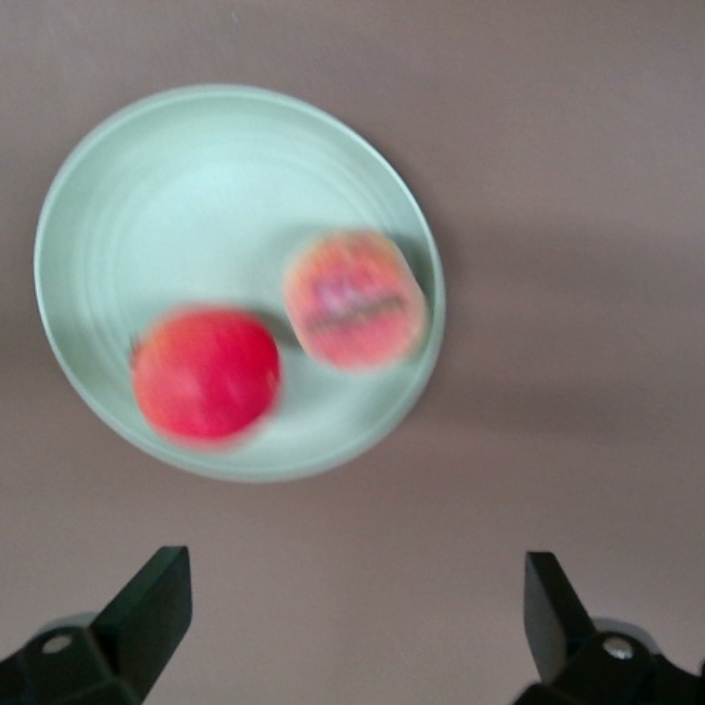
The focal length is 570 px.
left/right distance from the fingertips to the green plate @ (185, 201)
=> Left by 11.0 cm
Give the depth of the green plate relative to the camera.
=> 32.3 cm
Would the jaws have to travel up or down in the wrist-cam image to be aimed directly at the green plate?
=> Up
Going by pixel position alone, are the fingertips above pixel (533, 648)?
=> Yes
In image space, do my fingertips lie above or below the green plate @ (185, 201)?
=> Below
